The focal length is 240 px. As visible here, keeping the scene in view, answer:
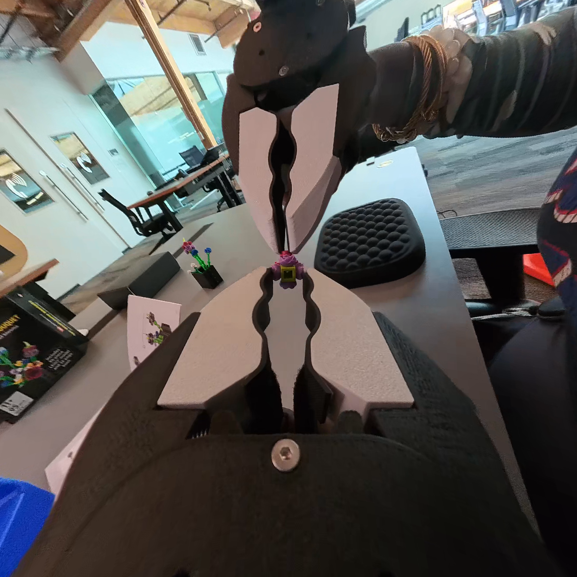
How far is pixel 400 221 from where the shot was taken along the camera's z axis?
29.1 cm

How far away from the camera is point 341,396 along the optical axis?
0.215 ft

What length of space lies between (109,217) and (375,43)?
585.1 centimetres

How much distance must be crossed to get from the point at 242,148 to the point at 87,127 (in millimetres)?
6075

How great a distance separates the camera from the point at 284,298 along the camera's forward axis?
0.302 m

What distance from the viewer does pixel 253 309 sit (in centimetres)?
9.5

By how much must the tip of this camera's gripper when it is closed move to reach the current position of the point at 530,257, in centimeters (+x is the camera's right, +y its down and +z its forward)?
(97.5, -11.6, 83.2)

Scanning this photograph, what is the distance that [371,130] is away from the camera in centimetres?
145.4

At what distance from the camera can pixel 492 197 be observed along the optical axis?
4.739ft

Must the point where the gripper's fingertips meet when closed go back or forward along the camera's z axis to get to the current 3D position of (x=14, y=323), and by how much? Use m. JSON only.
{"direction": "forward", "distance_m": 0.189}

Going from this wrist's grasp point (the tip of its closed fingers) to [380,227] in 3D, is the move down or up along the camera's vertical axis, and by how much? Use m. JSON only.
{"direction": "up", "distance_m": 0.066}

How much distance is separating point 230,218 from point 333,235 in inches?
18.37

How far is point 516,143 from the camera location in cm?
184.2

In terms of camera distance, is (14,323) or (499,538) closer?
(499,538)

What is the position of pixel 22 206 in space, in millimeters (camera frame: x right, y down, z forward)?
(-3857, -1196, 3509)

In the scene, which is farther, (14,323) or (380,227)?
(14,323)

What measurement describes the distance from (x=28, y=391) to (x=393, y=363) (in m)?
0.490

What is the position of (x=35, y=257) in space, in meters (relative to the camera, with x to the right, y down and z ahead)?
(-3.741, -0.452, 3.585)

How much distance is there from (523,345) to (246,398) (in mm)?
210

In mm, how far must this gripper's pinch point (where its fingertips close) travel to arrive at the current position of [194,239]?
626

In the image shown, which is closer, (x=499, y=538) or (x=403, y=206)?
(x=499, y=538)

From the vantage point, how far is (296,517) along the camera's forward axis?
0.136ft

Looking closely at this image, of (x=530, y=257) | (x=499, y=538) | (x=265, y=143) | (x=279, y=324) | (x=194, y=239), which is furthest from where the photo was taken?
(x=530, y=257)

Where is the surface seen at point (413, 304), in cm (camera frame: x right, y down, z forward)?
(11.1, 1.4, 21.7)

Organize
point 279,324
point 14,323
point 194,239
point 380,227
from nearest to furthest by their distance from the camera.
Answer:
point 279,324
point 380,227
point 14,323
point 194,239

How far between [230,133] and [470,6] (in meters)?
6.335

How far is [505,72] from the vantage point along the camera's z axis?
19.2 cm
